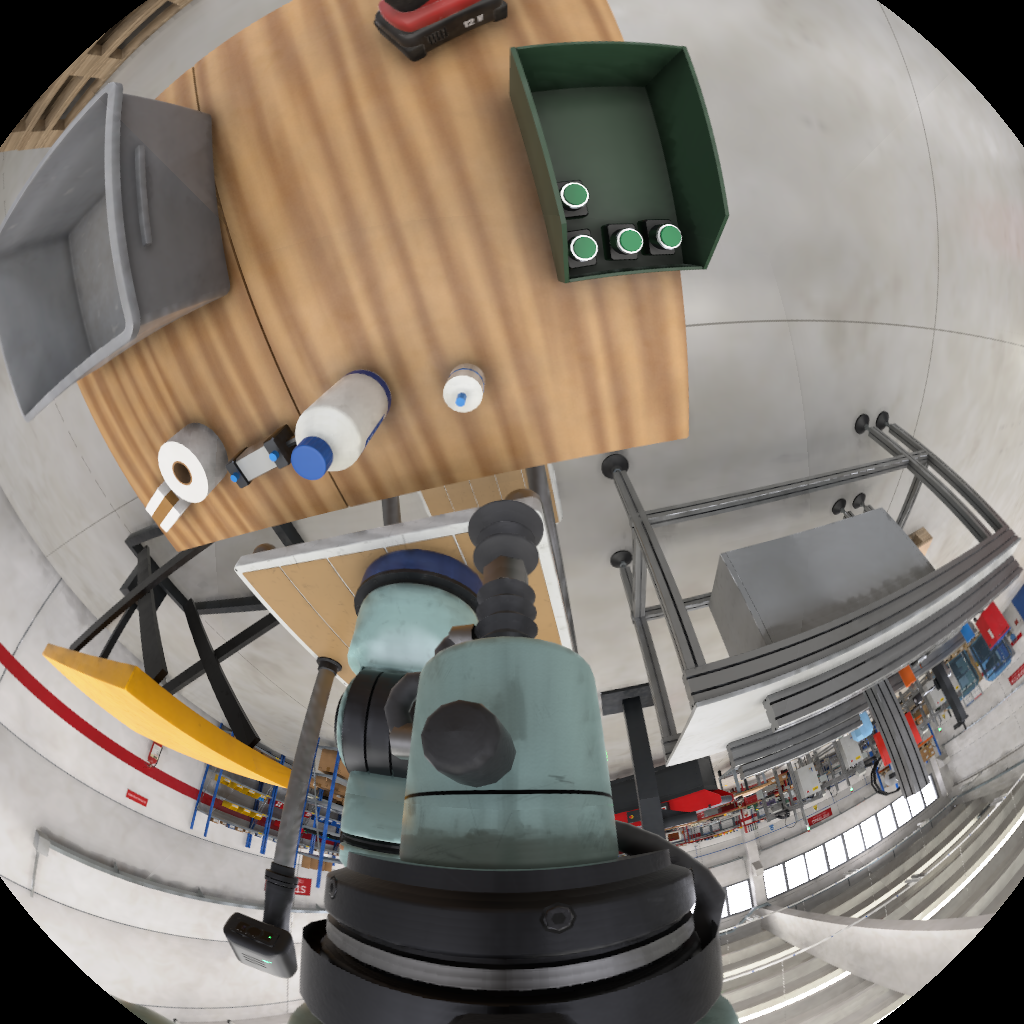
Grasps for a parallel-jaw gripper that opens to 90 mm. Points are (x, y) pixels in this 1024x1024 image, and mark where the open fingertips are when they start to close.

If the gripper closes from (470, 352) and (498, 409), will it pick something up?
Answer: No

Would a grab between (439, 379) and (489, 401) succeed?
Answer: Yes

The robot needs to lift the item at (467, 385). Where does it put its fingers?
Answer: [[436, 383], [491, 399]]

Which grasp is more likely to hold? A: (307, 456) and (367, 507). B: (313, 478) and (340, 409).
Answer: B

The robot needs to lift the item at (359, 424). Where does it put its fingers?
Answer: [[289, 422], [347, 477]]

